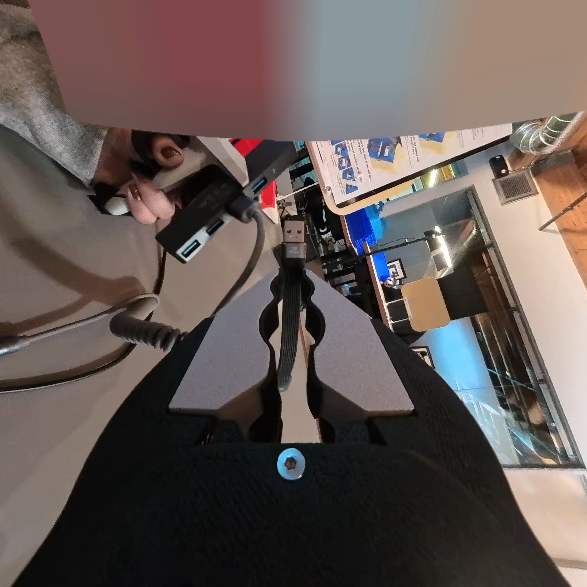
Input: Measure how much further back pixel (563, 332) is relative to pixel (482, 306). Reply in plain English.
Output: Around 1.55 m deeper.
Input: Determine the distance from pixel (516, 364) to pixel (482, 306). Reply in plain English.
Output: Best guess: 2.68 m.
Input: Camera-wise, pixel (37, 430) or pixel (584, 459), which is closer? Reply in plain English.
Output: That would be pixel (37, 430).
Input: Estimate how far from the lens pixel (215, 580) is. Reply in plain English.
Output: Pixel (215, 580) sits about 0.04 m away.
